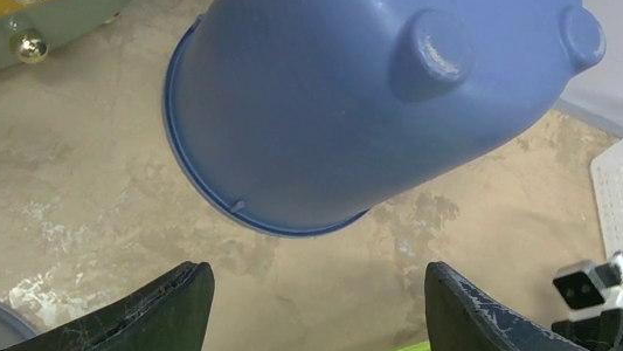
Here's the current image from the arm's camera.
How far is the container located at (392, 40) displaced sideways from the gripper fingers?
Estimate: 30 millimeters to the right.
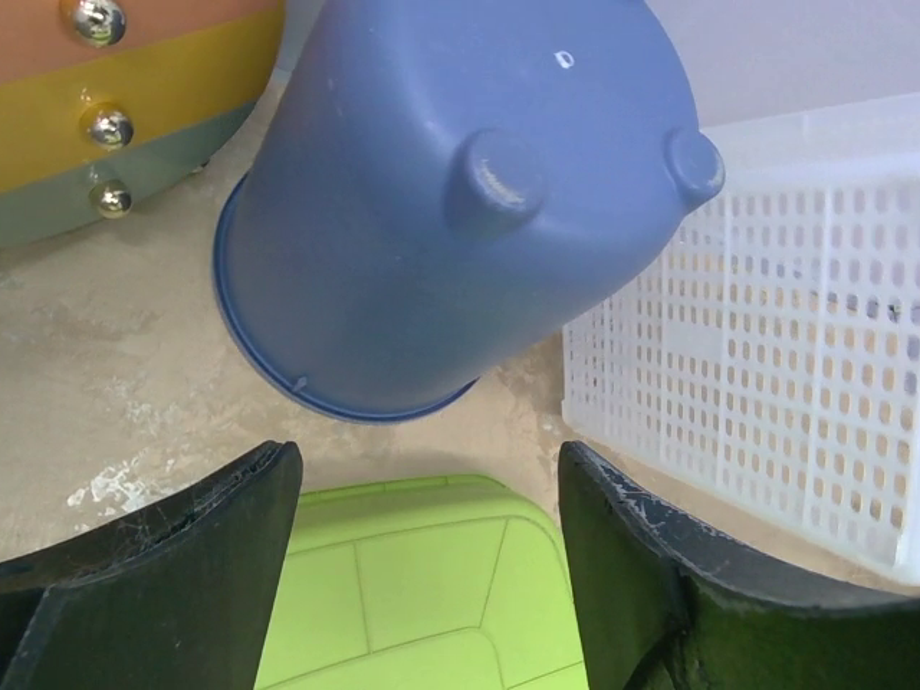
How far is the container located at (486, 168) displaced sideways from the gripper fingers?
Estimate: 18 millimeters to the right.
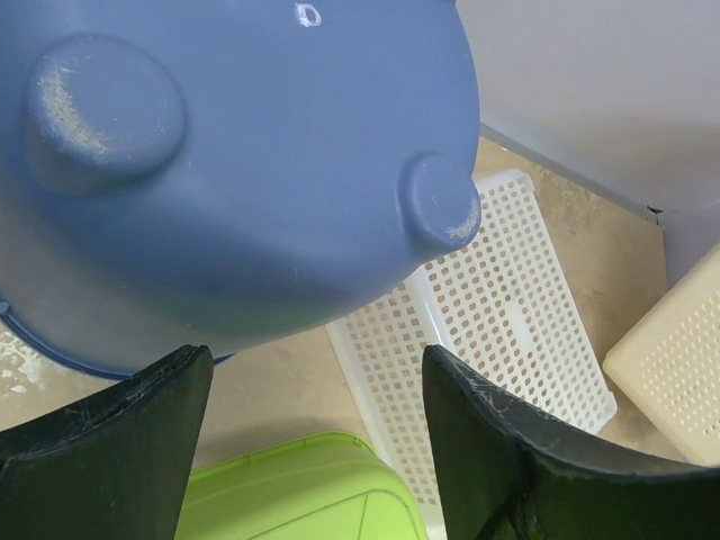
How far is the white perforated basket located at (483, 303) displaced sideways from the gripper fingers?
Estimate: 133 millimeters to the right.
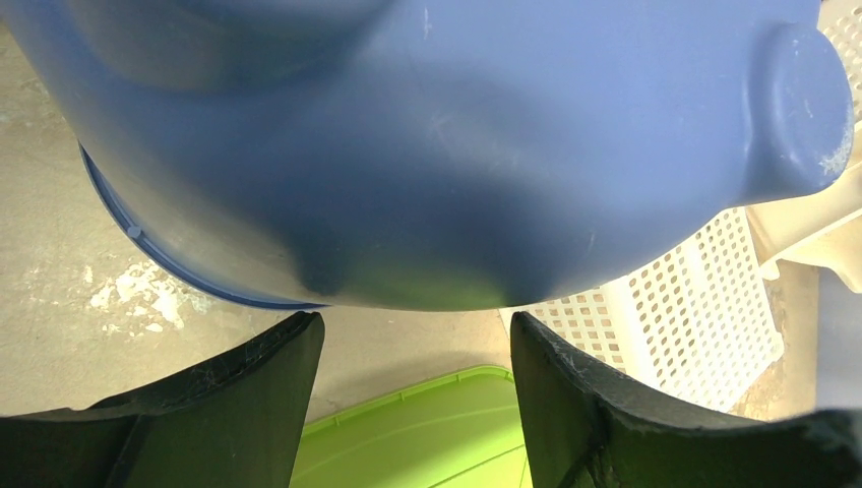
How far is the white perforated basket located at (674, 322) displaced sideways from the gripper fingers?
Estimate: 195 millimeters to the right.
